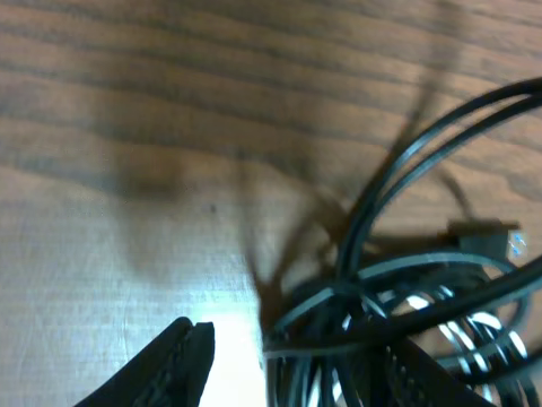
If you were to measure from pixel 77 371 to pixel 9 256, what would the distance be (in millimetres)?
49

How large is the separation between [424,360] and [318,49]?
0.112 m

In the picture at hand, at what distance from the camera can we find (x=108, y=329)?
0.137 m

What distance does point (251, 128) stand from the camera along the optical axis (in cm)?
13.6

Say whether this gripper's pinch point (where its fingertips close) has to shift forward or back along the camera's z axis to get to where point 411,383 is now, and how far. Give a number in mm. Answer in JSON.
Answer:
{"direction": "back", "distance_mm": 34}

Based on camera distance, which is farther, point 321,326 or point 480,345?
point 480,345

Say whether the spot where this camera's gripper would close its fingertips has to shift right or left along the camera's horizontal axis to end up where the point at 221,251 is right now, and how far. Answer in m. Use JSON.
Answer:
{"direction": "left", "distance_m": 0.020}

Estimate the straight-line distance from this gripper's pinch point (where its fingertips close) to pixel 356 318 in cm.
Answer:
5.4

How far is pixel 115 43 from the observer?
123 millimetres

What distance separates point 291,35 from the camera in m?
0.134

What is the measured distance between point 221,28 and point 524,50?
0.129 m

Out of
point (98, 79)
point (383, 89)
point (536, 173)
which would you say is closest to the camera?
point (98, 79)

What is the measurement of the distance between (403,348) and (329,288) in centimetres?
7.3

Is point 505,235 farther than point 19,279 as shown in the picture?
Yes

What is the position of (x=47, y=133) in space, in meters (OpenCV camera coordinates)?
(-0.074, -0.023, 0.123)

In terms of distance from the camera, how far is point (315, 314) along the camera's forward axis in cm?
14.0

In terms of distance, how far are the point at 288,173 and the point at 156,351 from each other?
0.283 ft

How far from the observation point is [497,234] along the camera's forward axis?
162 millimetres

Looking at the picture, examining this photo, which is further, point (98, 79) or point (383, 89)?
point (383, 89)

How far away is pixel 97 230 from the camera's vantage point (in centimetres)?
13.0

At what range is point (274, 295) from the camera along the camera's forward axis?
0.485 feet

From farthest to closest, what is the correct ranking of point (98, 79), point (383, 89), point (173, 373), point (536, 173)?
point (536, 173) → point (383, 89) → point (98, 79) → point (173, 373)

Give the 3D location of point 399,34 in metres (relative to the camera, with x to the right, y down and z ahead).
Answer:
(0.050, -0.066, 0.142)

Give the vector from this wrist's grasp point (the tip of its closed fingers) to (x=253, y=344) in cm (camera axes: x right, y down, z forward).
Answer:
(-0.8, 2.3, 5.4)

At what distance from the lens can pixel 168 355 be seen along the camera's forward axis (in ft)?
0.229

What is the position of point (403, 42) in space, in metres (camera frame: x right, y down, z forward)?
(0.052, -0.063, 0.143)
